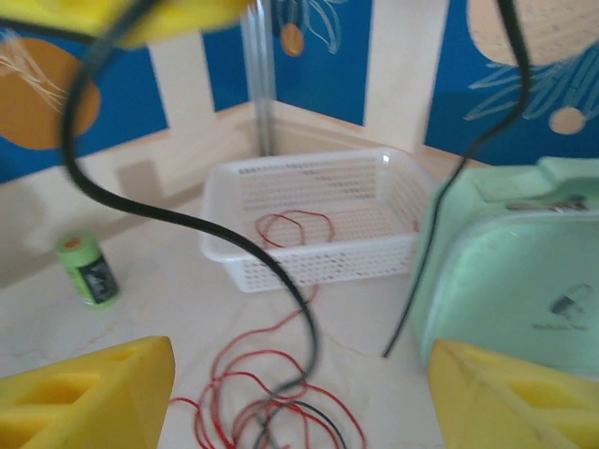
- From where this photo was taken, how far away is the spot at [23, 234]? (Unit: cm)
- The spot at [23, 234] lies at roughly 61.6 cm from the camera.
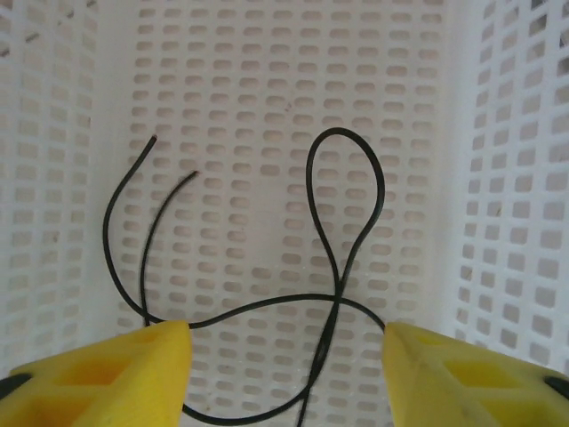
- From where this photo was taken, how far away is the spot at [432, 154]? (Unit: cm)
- The spot at [432, 154] lies at roughly 17.9 cm from the camera.
